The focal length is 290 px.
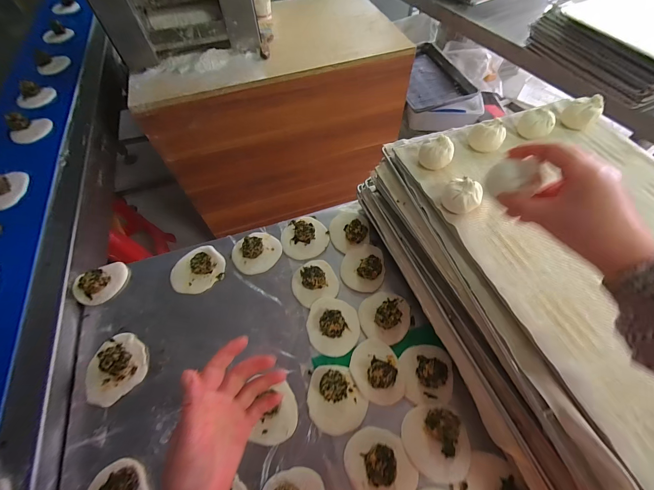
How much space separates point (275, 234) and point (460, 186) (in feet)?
1.17

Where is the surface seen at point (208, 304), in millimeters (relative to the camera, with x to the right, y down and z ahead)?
(-217, 108, 525)

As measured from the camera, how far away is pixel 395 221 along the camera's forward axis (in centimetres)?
51.1

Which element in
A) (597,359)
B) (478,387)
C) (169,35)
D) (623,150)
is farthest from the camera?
(169,35)

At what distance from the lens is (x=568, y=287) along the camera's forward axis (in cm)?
36.3

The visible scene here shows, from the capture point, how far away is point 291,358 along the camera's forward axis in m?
0.47

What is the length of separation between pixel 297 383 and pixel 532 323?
33.8cm

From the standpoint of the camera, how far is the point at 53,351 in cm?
46.0

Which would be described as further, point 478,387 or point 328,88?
point 328,88

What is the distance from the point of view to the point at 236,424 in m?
0.29

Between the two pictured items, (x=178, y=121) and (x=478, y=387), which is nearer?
(x=478, y=387)

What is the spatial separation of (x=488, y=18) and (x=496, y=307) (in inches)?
50.75

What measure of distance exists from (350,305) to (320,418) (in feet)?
0.60

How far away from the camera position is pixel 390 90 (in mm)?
990

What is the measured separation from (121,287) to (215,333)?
217 millimetres

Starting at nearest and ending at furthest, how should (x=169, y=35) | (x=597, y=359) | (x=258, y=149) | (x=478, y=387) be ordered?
(x=597, y=359) < (x=478, y=387) < (x=169, y=35) < (x=258, y=149)

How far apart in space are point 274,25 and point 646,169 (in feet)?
3.55

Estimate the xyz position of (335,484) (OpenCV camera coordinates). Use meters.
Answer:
(0.011, 0.325, 0.388)

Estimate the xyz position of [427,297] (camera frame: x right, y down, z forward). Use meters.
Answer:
(0.162, 0.085, 0.461)

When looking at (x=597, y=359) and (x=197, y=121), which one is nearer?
(x=597, y=359)

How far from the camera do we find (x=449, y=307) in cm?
43.3

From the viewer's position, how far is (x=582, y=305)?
348 mm

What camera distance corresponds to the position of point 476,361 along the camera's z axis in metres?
0.40
